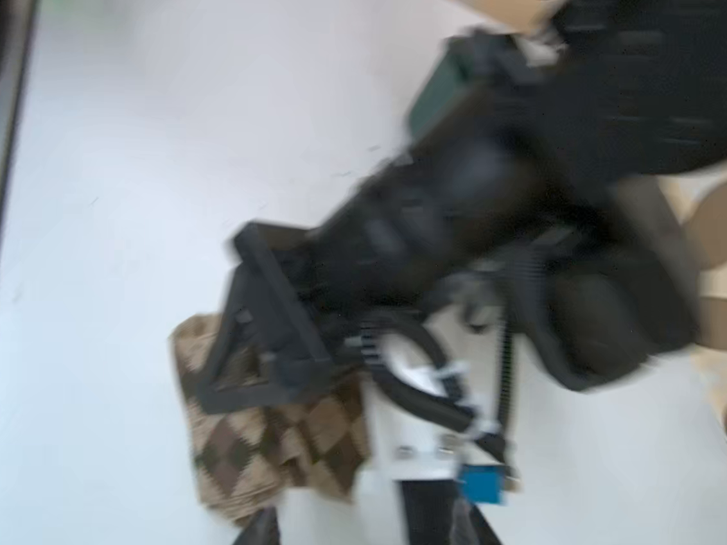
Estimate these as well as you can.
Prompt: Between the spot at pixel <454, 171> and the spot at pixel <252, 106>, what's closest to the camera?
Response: the spot at pixel <454, 171>

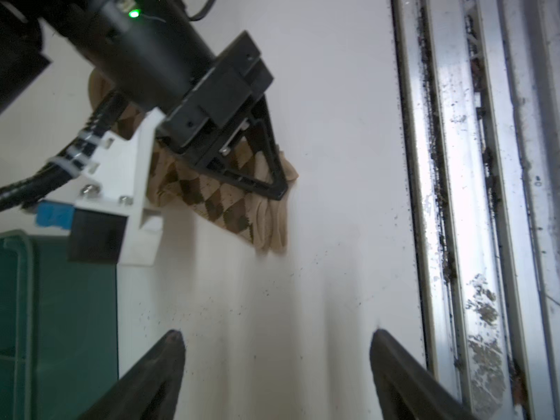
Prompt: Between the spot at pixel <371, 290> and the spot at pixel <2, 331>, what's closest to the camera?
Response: the spot at pixel <371, 290>

